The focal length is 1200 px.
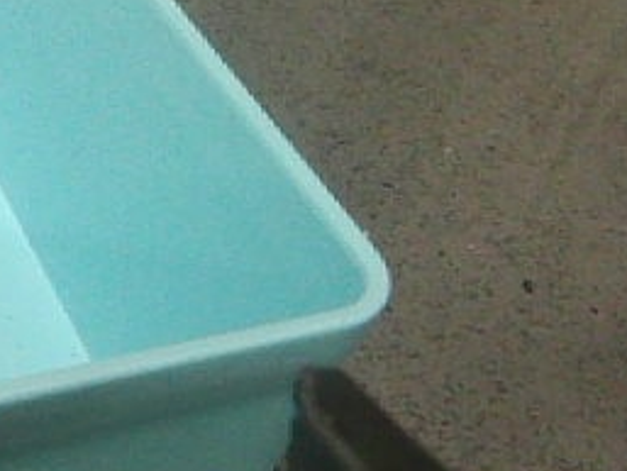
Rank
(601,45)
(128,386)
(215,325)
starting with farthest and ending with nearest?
(601,45) > (215,325) > (128,386)

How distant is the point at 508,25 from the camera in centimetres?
53.7

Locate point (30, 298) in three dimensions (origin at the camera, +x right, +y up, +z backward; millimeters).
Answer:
(-76, -17, -319)

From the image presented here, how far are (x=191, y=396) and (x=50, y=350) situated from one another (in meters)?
0.114

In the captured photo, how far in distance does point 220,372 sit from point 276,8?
0.309 meters

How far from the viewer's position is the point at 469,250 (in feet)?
1.338

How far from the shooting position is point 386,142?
1.446 feet

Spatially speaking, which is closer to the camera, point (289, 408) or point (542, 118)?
point (289, 408)

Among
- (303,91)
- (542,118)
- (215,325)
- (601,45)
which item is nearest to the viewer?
(215,325)

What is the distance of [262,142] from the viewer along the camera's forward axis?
23.3 centimetres

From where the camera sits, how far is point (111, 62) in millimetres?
276

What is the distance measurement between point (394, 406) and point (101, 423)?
0.159 m

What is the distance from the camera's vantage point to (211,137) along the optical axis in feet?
0.807

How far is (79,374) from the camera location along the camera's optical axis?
7.25 inches

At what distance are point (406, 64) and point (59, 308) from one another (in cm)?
21.6

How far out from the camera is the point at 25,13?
0.314 meters

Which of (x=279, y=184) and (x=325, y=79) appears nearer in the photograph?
(x=279, y=184)

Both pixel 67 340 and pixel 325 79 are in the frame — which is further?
pixel 325 79

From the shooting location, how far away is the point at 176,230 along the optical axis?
262mm

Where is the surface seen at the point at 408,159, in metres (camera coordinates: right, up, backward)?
(0.033, 0.027, -0.436)

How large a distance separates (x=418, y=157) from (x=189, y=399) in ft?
0.816

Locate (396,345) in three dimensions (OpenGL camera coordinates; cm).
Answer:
(2.4, -3.2, -36.2)

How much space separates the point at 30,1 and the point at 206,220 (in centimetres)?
9.8
